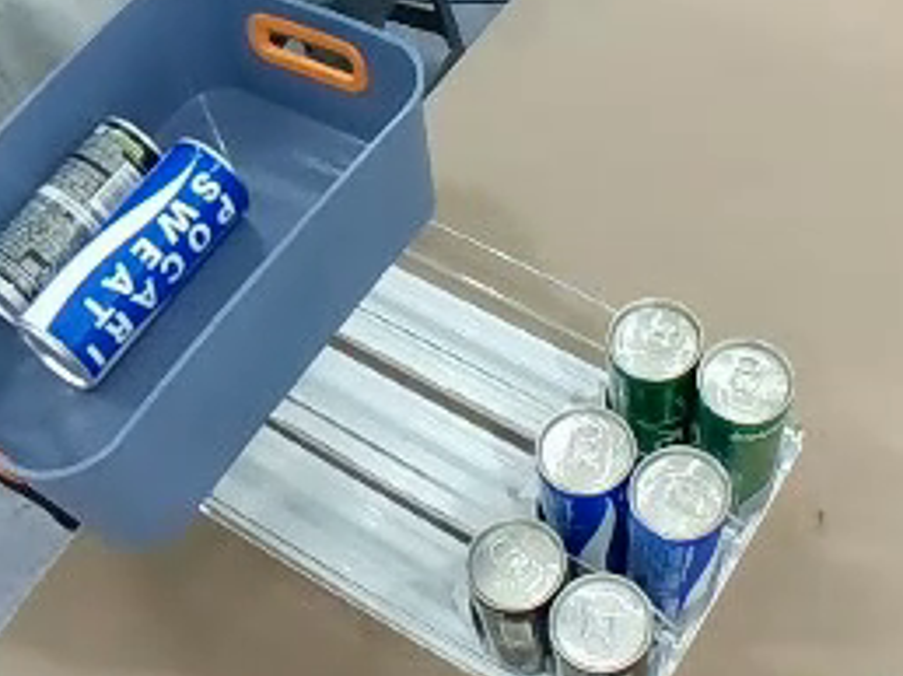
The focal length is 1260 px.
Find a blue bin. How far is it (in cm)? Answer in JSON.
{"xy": [309, 99], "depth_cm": 71.7}
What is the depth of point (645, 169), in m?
0.908
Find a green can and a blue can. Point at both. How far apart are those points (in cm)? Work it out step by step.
Green can: pixel (747, 383), depth ≈ 65.2 cm
Blue can: pixel (117, 285), depth ≈ 62.5 cm
Gap across the image ≈ 33.0 cm
Depth gap = 65.2 − 62.5 = 2.7 cm
Distance = √(gap across the image² + depth gap²) = √(33.0² + 2.7²) = 33.1 cm
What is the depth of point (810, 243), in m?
0.867
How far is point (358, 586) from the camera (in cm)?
75.3
